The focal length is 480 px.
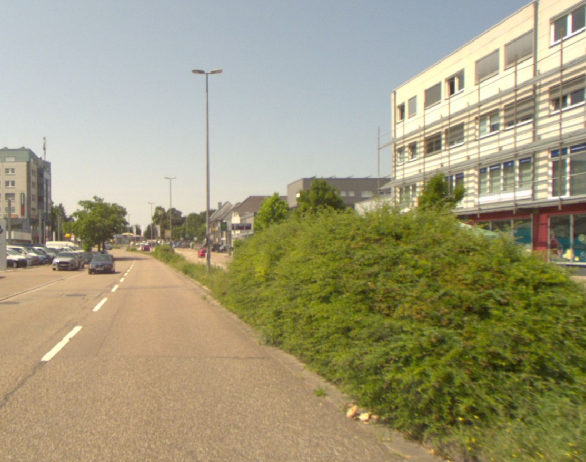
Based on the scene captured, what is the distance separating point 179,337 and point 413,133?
34730 mm

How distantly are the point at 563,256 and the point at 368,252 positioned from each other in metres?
25.1

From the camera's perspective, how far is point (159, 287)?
19.8 meters

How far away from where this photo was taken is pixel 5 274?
27022 mm

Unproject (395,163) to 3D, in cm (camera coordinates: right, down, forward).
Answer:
(738, -534, 4333)

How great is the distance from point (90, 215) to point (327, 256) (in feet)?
224

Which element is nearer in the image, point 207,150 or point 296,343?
point 296,343

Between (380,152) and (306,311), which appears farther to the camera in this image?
(380,152)

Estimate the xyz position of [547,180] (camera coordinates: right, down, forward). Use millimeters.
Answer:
(11920, -2401, 28883)

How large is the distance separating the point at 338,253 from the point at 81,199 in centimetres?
7218

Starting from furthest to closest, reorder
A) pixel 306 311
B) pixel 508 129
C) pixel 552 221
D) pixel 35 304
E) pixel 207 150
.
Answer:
pixel 508 129 > pixel 552 221 > pixel 207 150 > pixel 35 304 > pixel 306 311

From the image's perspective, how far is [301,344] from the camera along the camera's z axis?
19.2 feet

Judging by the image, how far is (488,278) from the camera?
4.96 meters

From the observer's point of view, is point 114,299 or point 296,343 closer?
point 296,343

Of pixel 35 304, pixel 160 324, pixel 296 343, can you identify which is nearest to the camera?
pixel 296 343

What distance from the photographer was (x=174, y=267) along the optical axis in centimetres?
3602

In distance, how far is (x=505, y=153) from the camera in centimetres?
3021

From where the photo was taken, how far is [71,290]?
18.2 metres

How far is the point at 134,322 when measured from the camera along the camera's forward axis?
34.0 feet

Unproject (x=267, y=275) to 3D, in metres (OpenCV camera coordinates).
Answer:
(-0.49, 0.70, 7.62)

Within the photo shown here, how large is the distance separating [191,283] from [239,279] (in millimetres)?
12351

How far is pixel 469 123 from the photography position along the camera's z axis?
114ft

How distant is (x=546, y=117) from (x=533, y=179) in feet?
10.3
